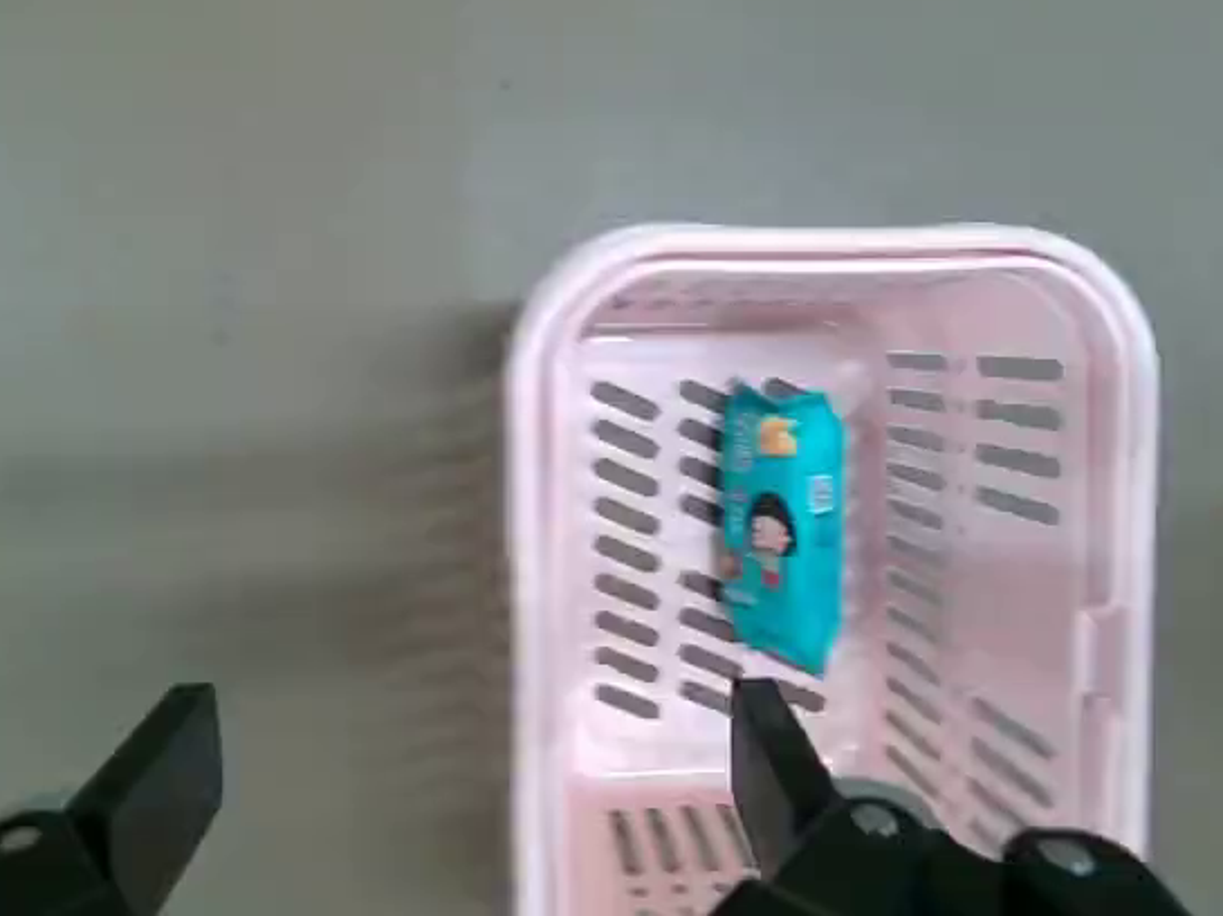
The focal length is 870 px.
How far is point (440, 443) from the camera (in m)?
0.404
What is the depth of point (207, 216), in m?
0.392
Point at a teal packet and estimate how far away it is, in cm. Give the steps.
Pixel: (784, 434)
Edge pixels: (724, 527), (840, 529)
Span in pixels = √((840 - 724)² + (529 - 527)²) = 116 px
Physical span ≈ 5.0 cm
Depth = focal length × physical span / span in pixels = 870 × 5.0 / 116 = 37.5 cm
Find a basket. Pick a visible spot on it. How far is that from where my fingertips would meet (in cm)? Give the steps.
Where the fingertips would meet: pixel (483, 685), depth ≈ 15.6 cm
Basket: pixel (984, 355), depth ≈ 32.8 cm
Forward = object depth - fingertip depth = 32.8 - 15.6 = 17.2 cm
Right of the fingertips ≈ 18.1 cm
Down from the fingertips ≈ -6.4 cm
Distance = √(forward² + right² + down²) = √(17.2² + 18.1² + (-6.4)²) = 25.8 cm
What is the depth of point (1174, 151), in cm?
41.9
